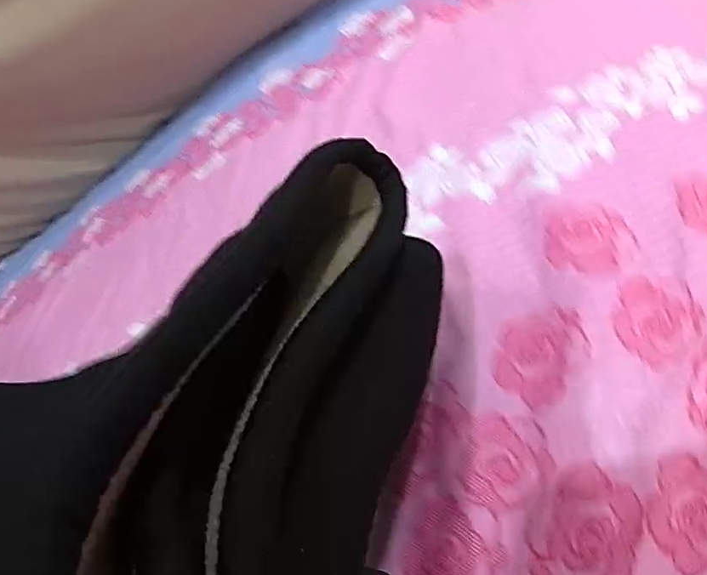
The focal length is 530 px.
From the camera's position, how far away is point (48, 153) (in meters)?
0.566

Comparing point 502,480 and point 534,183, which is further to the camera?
point 534,183

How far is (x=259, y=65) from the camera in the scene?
1.731ft

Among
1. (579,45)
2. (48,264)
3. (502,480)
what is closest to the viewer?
(502,480)

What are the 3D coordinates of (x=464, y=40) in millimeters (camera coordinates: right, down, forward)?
(84, -173, 335)

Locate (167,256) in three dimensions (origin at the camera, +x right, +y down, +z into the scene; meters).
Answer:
(-0.130, -0.025, 0.359)

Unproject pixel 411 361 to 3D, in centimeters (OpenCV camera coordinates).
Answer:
(1.4, 1.8, 13.0)

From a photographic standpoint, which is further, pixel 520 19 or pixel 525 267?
pixel 520 19

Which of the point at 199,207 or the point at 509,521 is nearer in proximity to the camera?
the point at 509,521

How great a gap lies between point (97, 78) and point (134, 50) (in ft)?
0.176

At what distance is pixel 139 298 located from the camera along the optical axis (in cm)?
33.6

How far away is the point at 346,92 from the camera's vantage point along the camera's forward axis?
0.375 meters

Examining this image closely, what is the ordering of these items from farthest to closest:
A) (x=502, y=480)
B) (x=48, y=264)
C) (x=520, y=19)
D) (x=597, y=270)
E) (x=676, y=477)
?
(x=48, y=264)
(x=520, y=19)
(x=597, y=270)
(x=502, y=480)
(x=676, y=477)

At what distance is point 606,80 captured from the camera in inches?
9.05

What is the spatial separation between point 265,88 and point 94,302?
0.856ft

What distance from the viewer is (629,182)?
0.600 feet

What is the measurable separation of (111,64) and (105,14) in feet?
0.215

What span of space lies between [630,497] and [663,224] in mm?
96

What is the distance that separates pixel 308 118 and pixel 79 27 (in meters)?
0.254

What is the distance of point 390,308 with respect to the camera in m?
0.133

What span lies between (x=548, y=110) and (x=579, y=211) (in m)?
0.078

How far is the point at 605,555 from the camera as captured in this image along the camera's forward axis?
108mm

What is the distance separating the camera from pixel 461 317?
7.22 inches
